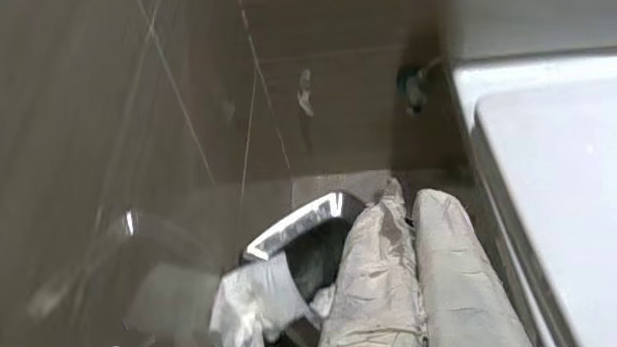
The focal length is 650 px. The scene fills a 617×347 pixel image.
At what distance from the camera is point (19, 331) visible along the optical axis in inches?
12.83

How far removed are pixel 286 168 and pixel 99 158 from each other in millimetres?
713

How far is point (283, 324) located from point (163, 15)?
0.326 meters

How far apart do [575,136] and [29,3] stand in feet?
1.476

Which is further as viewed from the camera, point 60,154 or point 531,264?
point 531,264

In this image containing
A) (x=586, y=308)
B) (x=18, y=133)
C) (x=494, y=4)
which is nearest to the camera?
(x=18, y=133)

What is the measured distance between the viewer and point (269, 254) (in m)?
0.742

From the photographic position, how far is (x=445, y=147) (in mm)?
1136

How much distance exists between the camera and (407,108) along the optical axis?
1079 mm

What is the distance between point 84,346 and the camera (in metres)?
0.395

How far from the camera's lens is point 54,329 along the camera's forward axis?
360mm

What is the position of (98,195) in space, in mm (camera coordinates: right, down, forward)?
(-141, 16, 444)

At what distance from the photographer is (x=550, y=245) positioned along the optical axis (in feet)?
1.673

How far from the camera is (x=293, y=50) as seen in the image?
3.312ft

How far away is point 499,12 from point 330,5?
1.142 feet

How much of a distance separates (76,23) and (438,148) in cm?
79.0

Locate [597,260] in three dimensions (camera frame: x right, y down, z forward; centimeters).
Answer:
(22.9, 6.8, 49.3)

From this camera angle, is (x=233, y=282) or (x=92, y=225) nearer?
(x=92, y=225)

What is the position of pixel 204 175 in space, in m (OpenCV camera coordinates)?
(-0.109, 0.004, 0.697)

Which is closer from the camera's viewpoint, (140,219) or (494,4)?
(140,219)

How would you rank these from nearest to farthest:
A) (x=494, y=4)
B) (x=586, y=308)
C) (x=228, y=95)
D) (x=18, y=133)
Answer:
(x=18, y=133) → (x=586, y=308) → (x=494, y=4) → (x=228, y=95)

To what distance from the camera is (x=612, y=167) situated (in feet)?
1.805

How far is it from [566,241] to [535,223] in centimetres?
3.0
